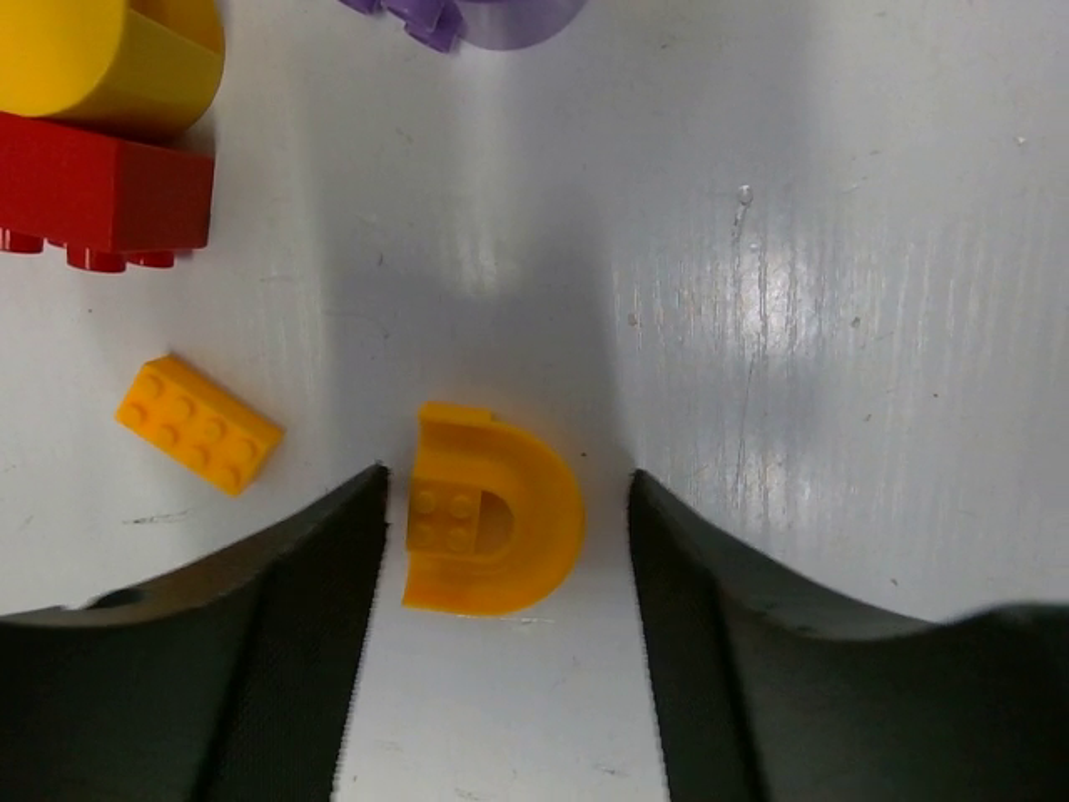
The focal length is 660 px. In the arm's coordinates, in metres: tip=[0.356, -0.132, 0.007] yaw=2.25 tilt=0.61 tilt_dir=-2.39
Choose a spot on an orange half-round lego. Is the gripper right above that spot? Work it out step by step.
Orange half-round lego: pixel (496, 532)
Going straight down, the gripper lands at: (506, 482)
Error right in the image ≈ -0.002 m
Error up in the image ≈ -0.012 m
Image right, in the arm's axes = (cos(yaw), sin(yaw)) = (cos(2.25), sin(2.25)) = (-0.628, 0.778)
Image up, in the arm's axes = (-sin(yaw), cos(yaw)) = (-0.778, -0.628)
Move = error right * image right + error up * image up = -0.002 * (-0.628, 0.778) + (-0.012) * (-0.778, -0.628) = (0.011, 0.006) m
Target = tip + move = (0.356, -0.132) + (0.011, 0.006) = (0.367, -0.126) m
Length of the move = sqrt(0.011^2 + 0.006^2) = 0.013 m
Lined up (within 0.02 m)? 0.013 < 0.02, so yes
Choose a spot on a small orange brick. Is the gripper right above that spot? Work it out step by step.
Small orange brick: pixel (197, 423)
Going straight down, the gripper lands at: (506, 482)
Error right in the image ≈ -0.068 m
Error up in the image ≈ 0.015 m
Image right, in the arm's axes = (cos(yaw), sin(yaw)) = (cos(2.25), sin(2.25)) = (-0.628, 0.778)
Image up, in the arm's axes = (-sin(yaw), cos(yaw)) = (-0.778, -0.628)
Move = error right * image right + error up * image up = -0.068 * (-0.628, 0.778) + 0.015 * (-0.778, -0.628) = (0.031, -0.062) m
Target = tip + move = (0.356, -0.132) + (0.031, -0.062) = (0.387, -0.194) m
Length of the move = sqrt(0.031^2 + (-0.062)^2) = 0.069 m
Lined up (within 0.02 m)? 0.069 >= 0.02, so no
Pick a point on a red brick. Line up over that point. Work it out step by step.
Red brick: pixel (101, 191)
Going straight down, the gripper lands at: (506, 482)
Error right in the image ≈ -0.065 m
Error up in the image ≈ 0.063 m
Image right, in the arm's axes = (cos(yaw), sin(yaw)) = (cos(2.25), sin(2.25)) = (-0.628, 0.778)
Image up, in the arm's axes = (-sin(yaw), cos(yaw)) = (-0.778, -0.628)
Move = error right * image right + error up * image up = -0.065 * (-0.628, 0.778) + 0.063 * (-0.778, -0.628) = (-0.008, -0.090) m
Target = tip + move = (0.356, -0.132) + (-0.008, -0.090) = (0.348, -0.222) m
Length of the move = sqrt((-0.008)^2 + (-0.090)^2) = 0.090 m
Lined up before the move (within 0.02 m)? 0.090 >= 0.02, so no
